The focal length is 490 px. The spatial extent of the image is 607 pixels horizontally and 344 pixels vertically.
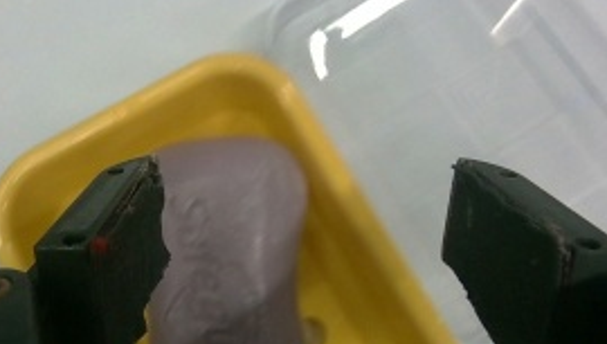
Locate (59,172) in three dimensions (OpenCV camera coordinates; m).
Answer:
(-0.069, 0.000, 0.132)

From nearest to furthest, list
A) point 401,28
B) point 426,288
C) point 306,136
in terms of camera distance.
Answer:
1. point 306,136
2. point 426,288
3. point 401,28

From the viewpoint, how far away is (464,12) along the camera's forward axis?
0.184m

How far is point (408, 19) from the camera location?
0.599 ft

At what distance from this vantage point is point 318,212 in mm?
141

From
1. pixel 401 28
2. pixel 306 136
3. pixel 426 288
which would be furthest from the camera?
pixel 401 28

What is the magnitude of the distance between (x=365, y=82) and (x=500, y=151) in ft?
0.170

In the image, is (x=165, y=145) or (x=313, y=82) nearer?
(x=165, y=145)

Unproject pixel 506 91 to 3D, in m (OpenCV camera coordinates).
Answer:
(0.071, -0.028, 0.178)

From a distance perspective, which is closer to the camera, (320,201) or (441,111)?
(320,201)

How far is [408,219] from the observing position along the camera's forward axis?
0.166 m

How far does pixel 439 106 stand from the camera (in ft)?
0.575

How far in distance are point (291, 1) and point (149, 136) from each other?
0.256 ft

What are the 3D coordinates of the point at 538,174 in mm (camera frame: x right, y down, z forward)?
(79, 1, 172)

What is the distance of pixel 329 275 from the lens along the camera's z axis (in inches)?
5.94

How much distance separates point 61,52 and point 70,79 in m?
0.012

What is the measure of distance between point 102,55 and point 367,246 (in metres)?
0.120

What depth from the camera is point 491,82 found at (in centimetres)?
17.8

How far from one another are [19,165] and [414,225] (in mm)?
122

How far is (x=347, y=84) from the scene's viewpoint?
176 mm

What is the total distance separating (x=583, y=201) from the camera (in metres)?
0.170

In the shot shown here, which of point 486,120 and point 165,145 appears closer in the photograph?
point 165,145

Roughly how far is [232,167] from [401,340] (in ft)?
0.217
